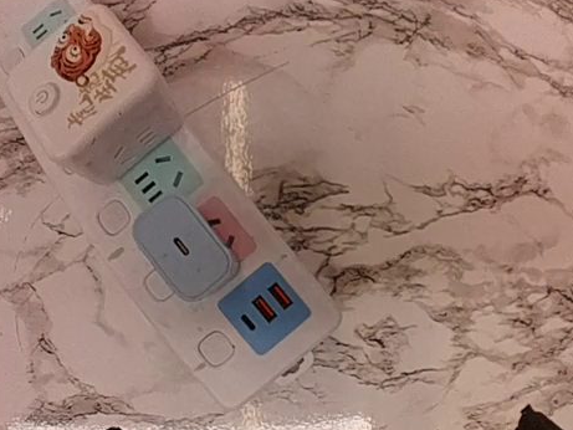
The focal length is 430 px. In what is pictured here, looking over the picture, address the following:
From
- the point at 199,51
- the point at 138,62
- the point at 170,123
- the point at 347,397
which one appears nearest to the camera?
the point at 138,62

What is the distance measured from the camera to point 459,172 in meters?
0.25

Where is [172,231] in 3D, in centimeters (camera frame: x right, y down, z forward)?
(-4.5, 0.6, 16.6)

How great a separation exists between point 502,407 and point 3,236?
1.106 feet

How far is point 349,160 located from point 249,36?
102 millimetres

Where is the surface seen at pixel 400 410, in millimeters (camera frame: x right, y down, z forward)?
(67, 116, 230)

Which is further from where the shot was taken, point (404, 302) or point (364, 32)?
point (364, 32)

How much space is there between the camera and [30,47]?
0.22 m

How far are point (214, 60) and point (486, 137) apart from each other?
17.9 centimetres

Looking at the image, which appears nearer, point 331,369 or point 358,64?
point 331,369

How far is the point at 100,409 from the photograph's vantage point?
0.22 meters

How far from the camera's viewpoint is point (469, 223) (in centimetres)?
24.7

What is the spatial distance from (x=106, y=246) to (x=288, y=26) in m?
0.17

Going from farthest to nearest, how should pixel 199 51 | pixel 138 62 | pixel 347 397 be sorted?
pixel 199 51 → pixel 347 397 → pixel 138 62

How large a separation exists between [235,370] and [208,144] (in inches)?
4.98

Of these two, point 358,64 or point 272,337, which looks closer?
point 272,337

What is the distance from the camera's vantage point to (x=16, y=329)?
0.23 m

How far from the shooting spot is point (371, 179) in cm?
24.7

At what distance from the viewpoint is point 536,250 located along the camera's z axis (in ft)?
0.81

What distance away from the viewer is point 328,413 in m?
0.23

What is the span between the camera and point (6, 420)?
216 millimetres

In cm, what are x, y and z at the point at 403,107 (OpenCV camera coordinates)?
(7.2, -6.7, 25.4)

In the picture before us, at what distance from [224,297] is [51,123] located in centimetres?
11.3
